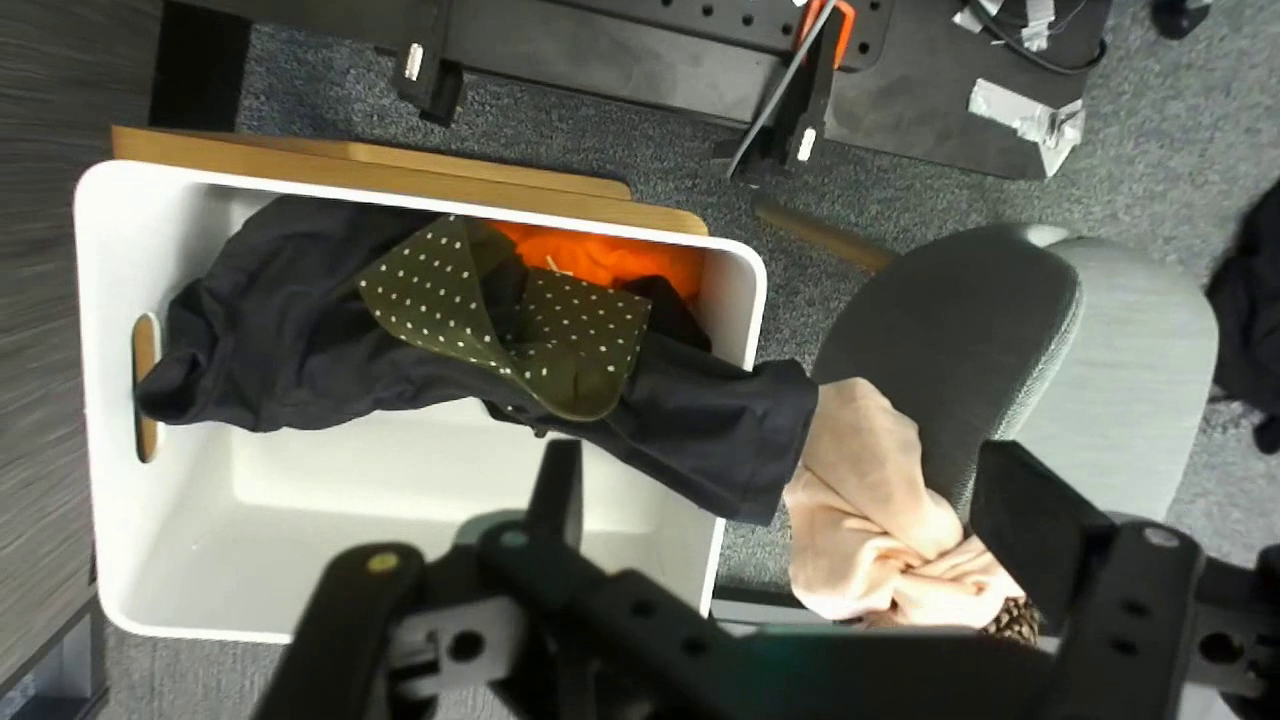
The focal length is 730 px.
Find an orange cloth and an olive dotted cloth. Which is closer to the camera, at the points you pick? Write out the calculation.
Orange cloth: at (614, 254), depth ~ 52.5 cm
Olive dotted cloth: at (431, 286), depth ~ 44.4 cm
Compare the depths: 44.4 < 52.5
Closer: olive dotted cloth
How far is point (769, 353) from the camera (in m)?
1.308
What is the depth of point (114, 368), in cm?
44.6
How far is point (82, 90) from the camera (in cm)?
77.7
